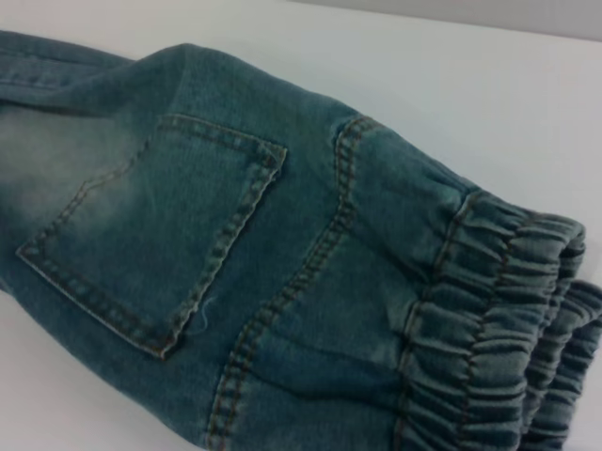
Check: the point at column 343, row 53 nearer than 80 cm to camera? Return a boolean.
true

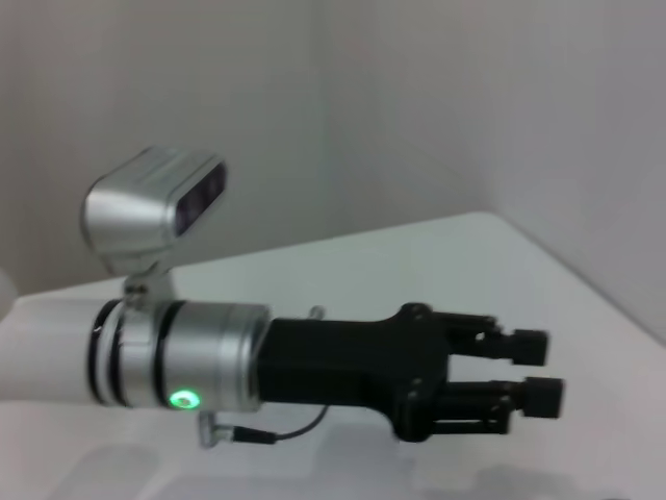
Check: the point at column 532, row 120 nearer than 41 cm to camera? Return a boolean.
false

